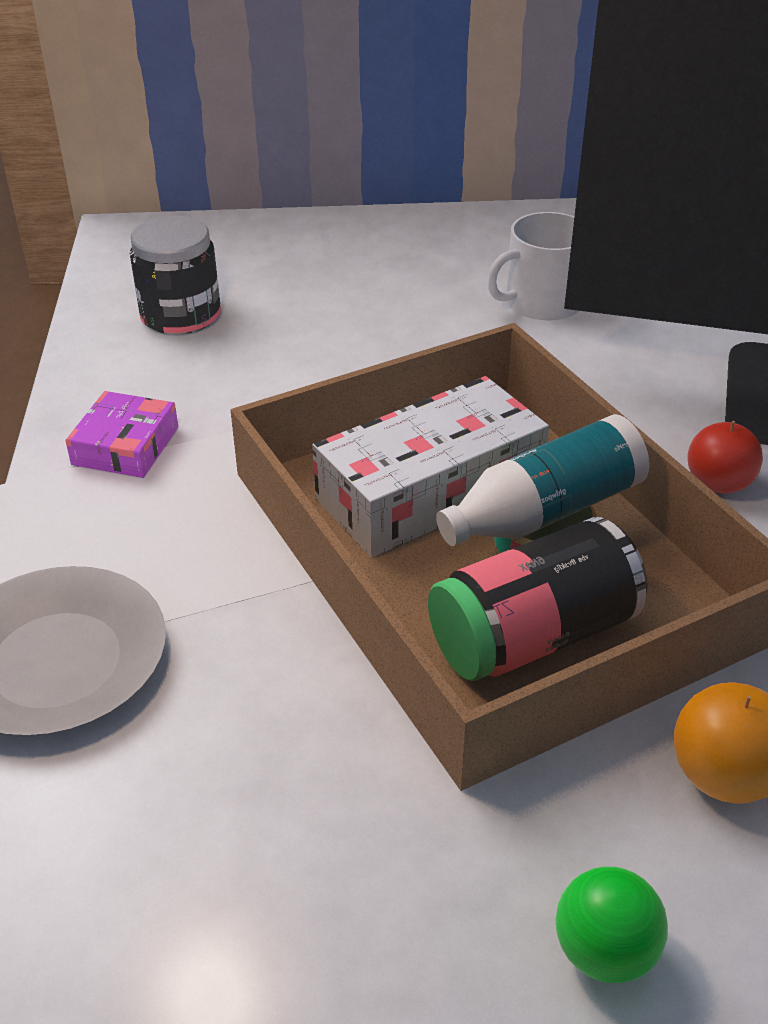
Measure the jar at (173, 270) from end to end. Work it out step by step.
Actual size: about 12.5 cm
Edge pixels: (168, 216), (181, 334)
Size in pixels = sqrt((181 - 168)^2 + (334 - 216)^2) = 119 px
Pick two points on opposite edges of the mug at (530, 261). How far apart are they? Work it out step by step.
Actual size: about 11.8 cm
Edge pixels: (528, 214), (534, 318)
Size in pixels = sqrt((534 - 528)^2 + (318 - 214)^2) = 104 px
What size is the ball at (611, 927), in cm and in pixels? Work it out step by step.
Actual size: about 6.5 cm
Edge pixels: (611, 866), (611, 982)
Size in pixels = 982 - 866 = 116 px
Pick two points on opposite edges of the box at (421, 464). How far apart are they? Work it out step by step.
Actual size: about 20.4 cm
Edge pixels: (324, 508), (534, 414)
Size in pixels = sqrt((534 - 324)^2 + (508 - 414)^2) = 230 px
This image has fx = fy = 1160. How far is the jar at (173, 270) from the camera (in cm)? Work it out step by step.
Distance from the camera = focal length * actual size / size in pixels = 1160 * 12.5 / 119 = 121.8 cm
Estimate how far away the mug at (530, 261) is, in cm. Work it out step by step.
Distance from the camera = focal length * actual size / size in pixels = 1160 * 11.8 / 104 = 131.6 cm
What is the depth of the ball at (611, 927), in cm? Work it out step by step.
Distance from the camera = focal length * actual size / size in pixels = 1160 * 6.5 / 116 = 65.0 cm
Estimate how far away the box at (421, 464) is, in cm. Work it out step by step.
Distance from the camera = focal length * actual size / size in pixels = 1160 * 20.4 / 230 = 102.9 cm
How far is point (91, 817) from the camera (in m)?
0.800
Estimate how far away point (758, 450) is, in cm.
102.7
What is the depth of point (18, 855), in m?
0.778
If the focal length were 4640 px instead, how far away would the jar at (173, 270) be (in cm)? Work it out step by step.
Distance from the camera = focal length * actual size / size in pixels = 4640 * 12.5 / 119 = 487.4 cm
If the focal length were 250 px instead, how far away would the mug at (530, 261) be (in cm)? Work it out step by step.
Distance from the camera = focal length * actual size / size in pixels = 250 * 11.8 / 104 = 28.4 cm
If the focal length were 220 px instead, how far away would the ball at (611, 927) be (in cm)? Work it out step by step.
Distance from the camera = focal length * actual size / size in pixels = 220 * 6.5 / 116 = 12.3 cm
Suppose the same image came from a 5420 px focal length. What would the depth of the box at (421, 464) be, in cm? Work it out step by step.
Distance from the camera = focal length * actual size / size in pixels = 5420 * 20.4 / 230 = 480.7 cm
